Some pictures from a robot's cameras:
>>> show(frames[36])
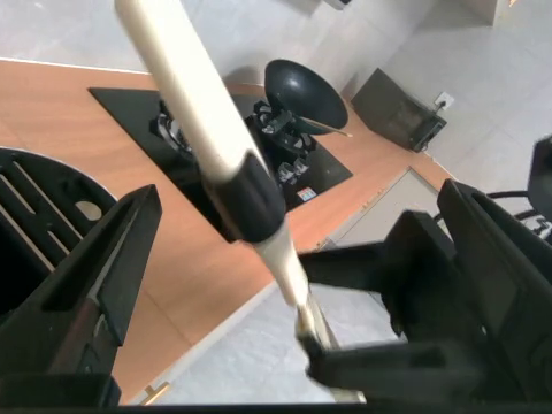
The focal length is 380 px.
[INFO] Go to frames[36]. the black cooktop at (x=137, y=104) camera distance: 817 millimeters
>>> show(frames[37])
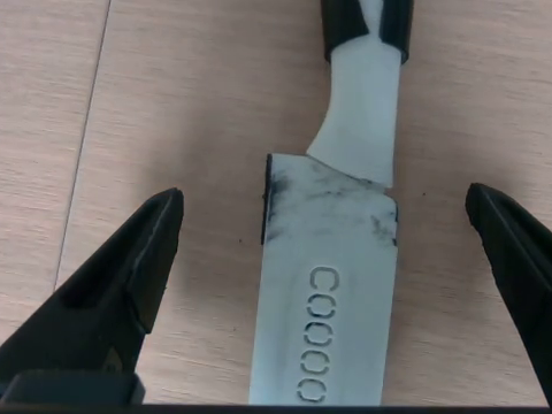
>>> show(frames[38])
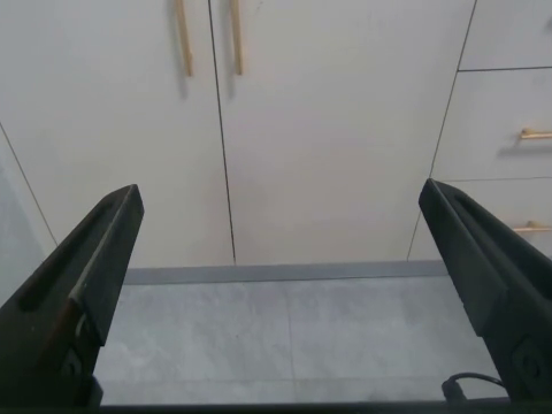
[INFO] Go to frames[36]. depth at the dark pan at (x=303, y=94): 1050 millimeters
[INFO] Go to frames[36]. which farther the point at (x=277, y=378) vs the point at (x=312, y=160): the point at (x=277, y=378)
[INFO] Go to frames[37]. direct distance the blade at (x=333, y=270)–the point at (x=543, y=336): 60 millimeters
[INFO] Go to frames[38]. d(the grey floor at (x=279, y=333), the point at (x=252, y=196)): 343 millimeters
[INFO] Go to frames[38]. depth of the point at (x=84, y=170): 703 millimeters
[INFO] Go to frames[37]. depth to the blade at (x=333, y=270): 124 millimeters
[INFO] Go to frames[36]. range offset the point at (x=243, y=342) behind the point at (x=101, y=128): 881 millimeters
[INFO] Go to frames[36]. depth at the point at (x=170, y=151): 761 millimeters
